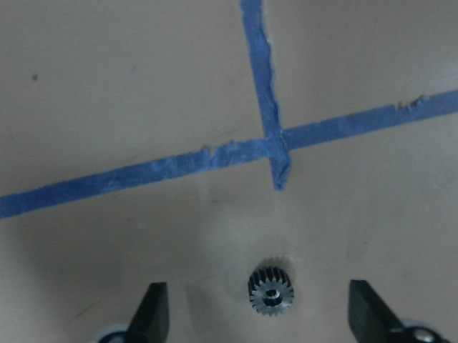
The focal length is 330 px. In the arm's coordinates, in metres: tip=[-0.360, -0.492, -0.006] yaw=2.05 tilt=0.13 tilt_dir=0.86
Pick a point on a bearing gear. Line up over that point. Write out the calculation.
Bearing gear: at (270, 291)
Where the gripper would land: (256, 291)
Gap right in the image ~ 0.006 m
Gap up in the image ~ -0.001 m
Image right, in the arm's axes = (cos(yaw), sin(yaw)) = (cos(2.05), sin(2.05)) = (-0.461, 0.887)
Image up, in the arm's axes = (-sin(yaw), cos(yaw)) = (-0.887, -0.461)
Move = gap right * image right + gap up * image up = 0.006 * (-0.461, 0.887) + (-0.001) * (-0.887, -0.461) = (-0.002, 0.006) m
New position = tip + move = (-0.360, -0.492) + (-0.002, 0.006) = (-0.362, -0.486) m
Length of the move = sqrt((-0.002)**2 + 0.006**2) = 0.006 m
Lined up already (within 0.02 m)? 0.006 < 0.02, so yes
